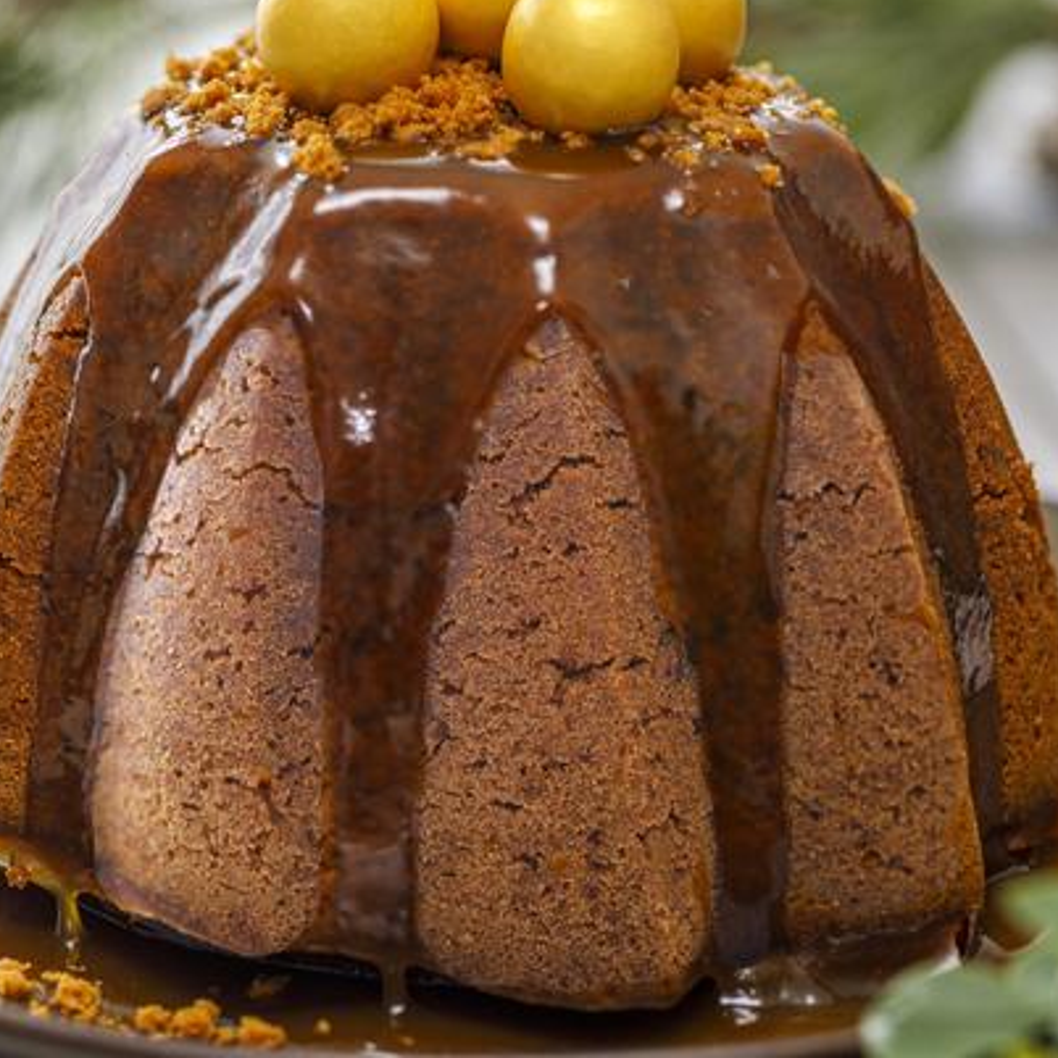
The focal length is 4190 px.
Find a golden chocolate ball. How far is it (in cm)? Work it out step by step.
Pixel: (346, 25)
Edge pixels: (256, 43), (432, 6)
Size in the image = √((432 - 256)² + (43 - 6)²) = 180 px
True size ≈ 2.3 cm
Depth = focal length × true size / size in the image = 4190 × 2.3 / 180 = 53.5 cm
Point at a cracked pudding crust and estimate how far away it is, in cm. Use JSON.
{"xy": [493, 556], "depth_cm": 52.5}
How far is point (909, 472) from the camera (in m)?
0.55
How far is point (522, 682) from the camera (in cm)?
52.4
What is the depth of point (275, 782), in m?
0.53
